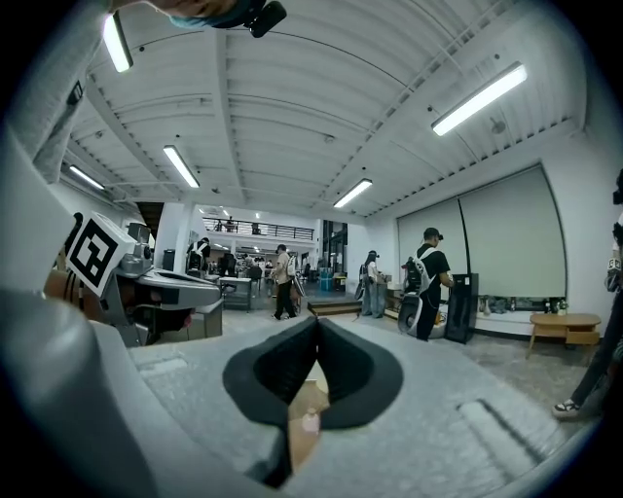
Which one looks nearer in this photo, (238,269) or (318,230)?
(238,269)

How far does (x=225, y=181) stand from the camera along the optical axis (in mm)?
2947

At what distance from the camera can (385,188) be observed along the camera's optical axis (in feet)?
10.050

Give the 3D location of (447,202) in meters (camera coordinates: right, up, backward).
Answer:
(2.926, 0.918, -2.514)

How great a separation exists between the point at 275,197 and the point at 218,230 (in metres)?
2.804

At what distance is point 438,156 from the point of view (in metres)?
1.828

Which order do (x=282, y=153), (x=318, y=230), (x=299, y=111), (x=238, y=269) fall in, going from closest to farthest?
1. (x=299, y=111)
2. (x=282, y=153)
3. (x=238, y=269)
4. (x=318, y=230)

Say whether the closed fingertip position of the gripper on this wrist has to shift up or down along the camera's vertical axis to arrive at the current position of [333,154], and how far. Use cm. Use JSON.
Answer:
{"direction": "up", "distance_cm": 155.5}

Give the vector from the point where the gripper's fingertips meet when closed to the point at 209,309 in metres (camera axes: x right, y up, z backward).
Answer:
(-0.875, -0.500, -0.923)

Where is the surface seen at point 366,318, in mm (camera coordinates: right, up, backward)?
(1244, -1768, -3176)

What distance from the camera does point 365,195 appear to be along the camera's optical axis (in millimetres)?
3445

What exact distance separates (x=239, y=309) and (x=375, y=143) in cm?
453.3

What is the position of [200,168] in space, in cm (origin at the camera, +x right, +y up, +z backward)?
(-236.6, 157.2, -239.4)

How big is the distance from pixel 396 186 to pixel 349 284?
12.181 feet

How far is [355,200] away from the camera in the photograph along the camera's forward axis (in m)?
3.815

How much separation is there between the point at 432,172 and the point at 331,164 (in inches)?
79.96

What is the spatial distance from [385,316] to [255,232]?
193.46 inches

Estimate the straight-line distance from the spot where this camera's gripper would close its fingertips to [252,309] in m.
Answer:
4.150

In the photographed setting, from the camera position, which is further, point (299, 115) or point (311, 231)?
point (311, 231)

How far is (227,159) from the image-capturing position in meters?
2.052

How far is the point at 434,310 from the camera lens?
1.270 m

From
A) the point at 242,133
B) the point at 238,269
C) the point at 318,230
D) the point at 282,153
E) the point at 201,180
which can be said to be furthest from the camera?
the point at 318,230

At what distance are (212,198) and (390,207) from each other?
16.580 ft

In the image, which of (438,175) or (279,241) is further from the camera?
(279,241)

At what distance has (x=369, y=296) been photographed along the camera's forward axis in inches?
134.48

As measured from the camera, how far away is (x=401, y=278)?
3626 millimetres

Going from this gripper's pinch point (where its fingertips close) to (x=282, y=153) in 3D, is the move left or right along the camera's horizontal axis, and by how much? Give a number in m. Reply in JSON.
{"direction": "left", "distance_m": 0.520}
